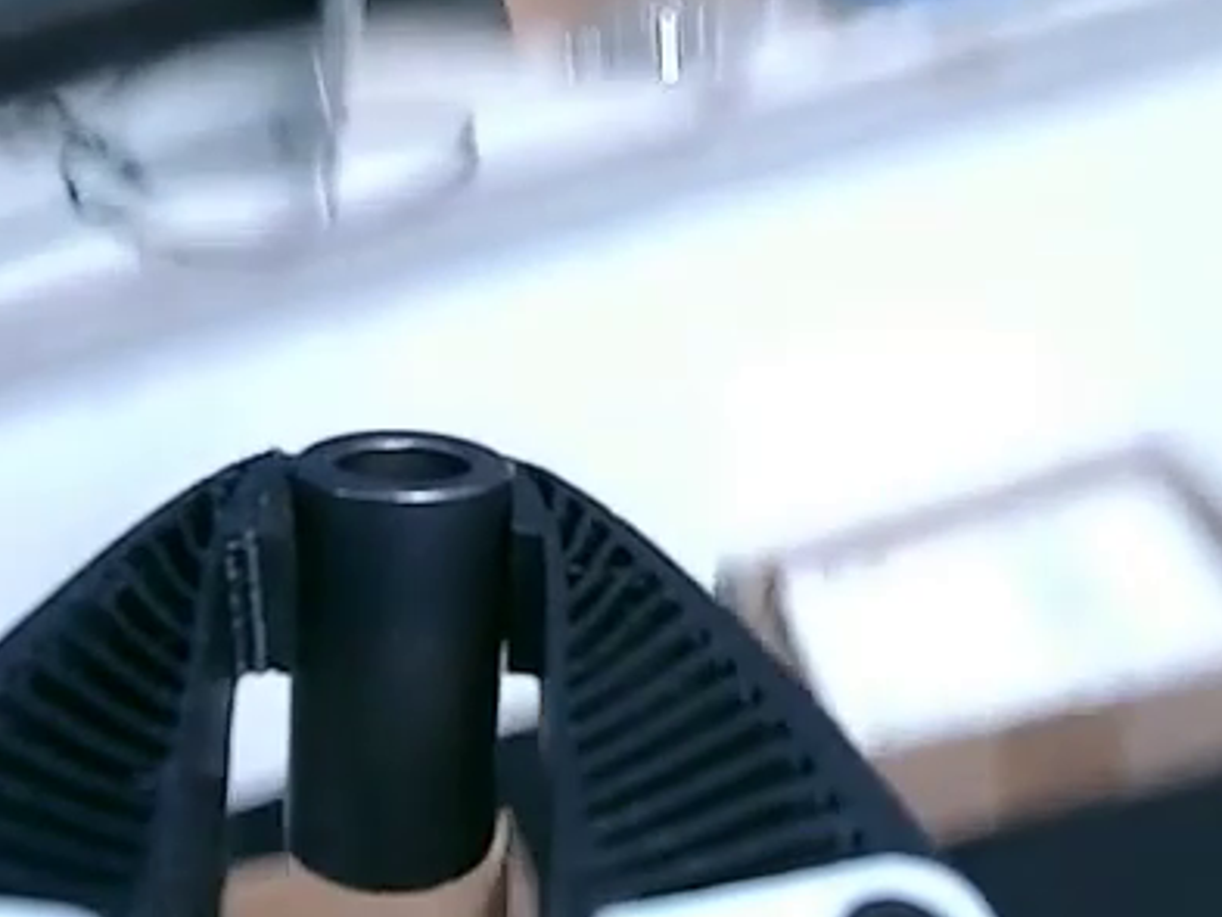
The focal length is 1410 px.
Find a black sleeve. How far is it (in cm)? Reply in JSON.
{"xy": [393, 669], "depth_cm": 12.3}
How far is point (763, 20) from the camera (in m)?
0.689
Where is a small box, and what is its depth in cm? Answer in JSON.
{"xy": [1030, 623], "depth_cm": 53.2}
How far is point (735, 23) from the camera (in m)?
0.693
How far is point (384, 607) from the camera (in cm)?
12.2
